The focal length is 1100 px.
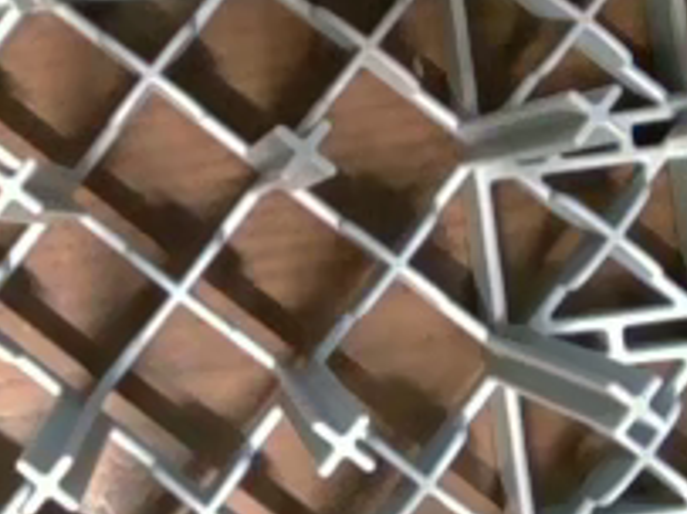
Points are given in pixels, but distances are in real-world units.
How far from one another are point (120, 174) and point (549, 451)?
13.2cm

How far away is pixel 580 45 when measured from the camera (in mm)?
282

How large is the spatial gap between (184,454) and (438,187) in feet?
0.311

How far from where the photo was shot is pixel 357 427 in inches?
8.73

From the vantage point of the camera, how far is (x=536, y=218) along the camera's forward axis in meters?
0.293

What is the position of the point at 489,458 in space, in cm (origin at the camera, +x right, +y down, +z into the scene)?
(3.6, 5.1, 29.3)

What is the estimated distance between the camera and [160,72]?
0.881 feet

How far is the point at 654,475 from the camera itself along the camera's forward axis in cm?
29.9

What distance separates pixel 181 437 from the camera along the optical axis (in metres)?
0.284

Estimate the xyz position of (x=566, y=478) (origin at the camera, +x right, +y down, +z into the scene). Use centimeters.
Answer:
(5.6, 5.6, 29.7)

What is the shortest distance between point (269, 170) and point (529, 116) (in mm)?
62

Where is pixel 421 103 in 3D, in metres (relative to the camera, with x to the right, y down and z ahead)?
(0.019, -0.039, 0.279)

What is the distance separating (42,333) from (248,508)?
0.229 feet

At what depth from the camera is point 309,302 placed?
0.939 ft

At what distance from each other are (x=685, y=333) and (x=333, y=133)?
0.331 ft

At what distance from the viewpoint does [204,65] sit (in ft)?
0.917

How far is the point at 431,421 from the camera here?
29.2 cm

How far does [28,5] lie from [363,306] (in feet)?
0.365
